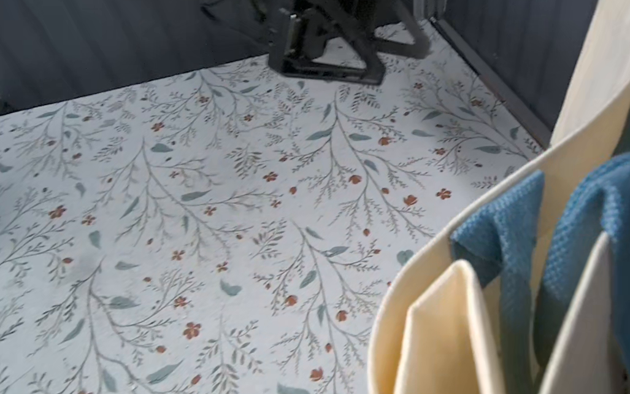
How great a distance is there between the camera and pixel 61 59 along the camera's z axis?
0.766 metres

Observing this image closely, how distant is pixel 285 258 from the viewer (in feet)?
1.459

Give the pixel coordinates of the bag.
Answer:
(578, 329)

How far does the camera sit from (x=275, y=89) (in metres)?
0.672

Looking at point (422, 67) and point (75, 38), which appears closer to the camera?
point (422, 67)

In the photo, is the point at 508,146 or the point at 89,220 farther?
the point at 89,220

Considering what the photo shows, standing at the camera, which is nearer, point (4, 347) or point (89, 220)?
point (4, 347)

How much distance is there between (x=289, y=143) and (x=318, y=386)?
31.7 centimetres

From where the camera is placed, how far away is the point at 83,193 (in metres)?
0.578

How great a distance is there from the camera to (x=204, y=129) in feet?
2.059

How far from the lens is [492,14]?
2.032ft

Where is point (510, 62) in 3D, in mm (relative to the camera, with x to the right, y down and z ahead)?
(295, -187, 594)

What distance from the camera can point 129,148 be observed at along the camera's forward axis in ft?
2.050

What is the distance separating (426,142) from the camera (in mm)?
527

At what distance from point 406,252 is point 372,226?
0.052 metres

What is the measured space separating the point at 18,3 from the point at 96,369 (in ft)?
1.792

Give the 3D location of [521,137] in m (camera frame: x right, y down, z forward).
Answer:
(0.266, -0.073, 0.499)

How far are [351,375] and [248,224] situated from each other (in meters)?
0.210
